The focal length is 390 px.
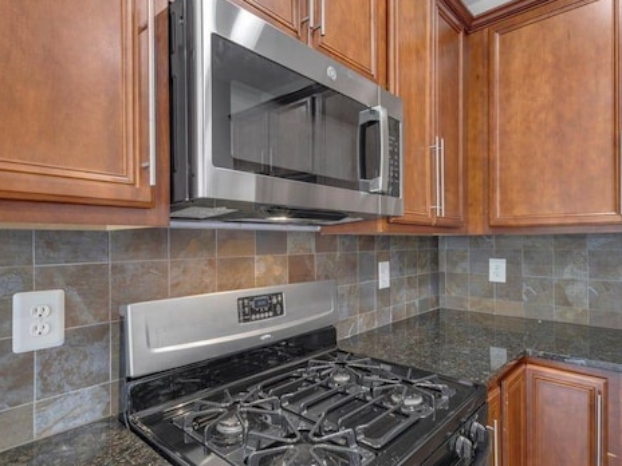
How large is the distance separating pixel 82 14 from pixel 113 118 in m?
0.17

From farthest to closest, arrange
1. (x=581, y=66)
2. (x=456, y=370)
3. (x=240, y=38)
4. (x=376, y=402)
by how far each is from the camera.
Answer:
(x=581, y=66) > (x=456, y=370) > (x=376, y=402) > (x=240, y=38)

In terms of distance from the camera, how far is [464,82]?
1781mm

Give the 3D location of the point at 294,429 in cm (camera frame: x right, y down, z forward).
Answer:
(-4, 43, 85)

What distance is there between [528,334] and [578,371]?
32 centimetres

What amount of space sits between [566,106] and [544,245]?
67 centimetres

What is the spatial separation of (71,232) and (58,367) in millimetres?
310

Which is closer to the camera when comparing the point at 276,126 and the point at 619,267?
the point at 276,126

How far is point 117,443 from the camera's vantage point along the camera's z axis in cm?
87

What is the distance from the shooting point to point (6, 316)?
2.79 feet

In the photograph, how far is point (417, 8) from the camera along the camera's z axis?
1465 millimetres

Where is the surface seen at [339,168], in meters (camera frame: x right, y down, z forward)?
(0.08, -0.18, 1.06)

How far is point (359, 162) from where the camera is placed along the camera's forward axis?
3.71 feet

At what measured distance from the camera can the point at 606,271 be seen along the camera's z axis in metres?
1.72

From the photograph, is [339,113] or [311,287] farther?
[311,287]

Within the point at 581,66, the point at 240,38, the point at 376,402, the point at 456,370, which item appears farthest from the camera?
the point at 581,66

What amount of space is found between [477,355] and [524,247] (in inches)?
33.0

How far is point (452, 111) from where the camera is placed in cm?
169

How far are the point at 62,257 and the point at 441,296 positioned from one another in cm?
192

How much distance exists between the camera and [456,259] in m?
2.21

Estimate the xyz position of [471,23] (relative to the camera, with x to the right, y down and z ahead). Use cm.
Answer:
(74, -97, 180)

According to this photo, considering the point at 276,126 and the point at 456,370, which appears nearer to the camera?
the point at 276,126

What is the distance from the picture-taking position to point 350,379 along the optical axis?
46.1 inches
